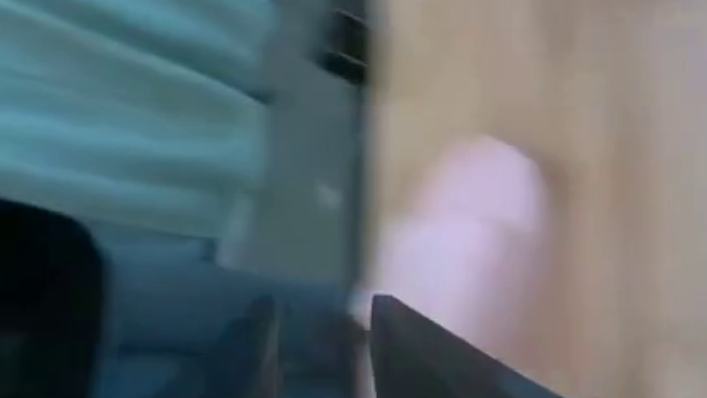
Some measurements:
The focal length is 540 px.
depth to point 93,83 (metres):
1.90
point 555,261–point 441,47 distance (metres):
0.19
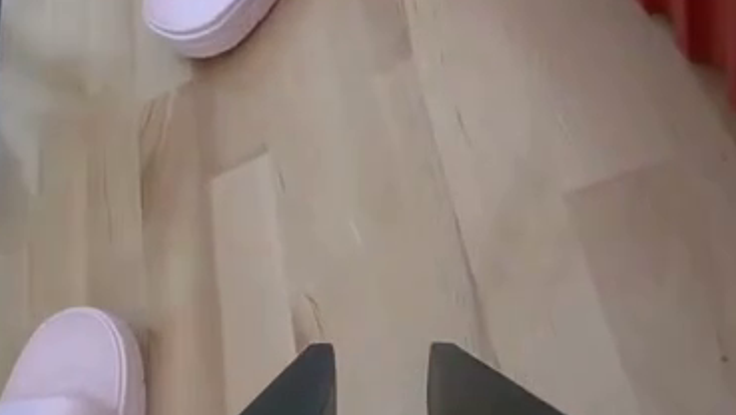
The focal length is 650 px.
depth to point 356,304 (metres):
0.31
point 14,322–point 369,154 distance (metres):
0.26
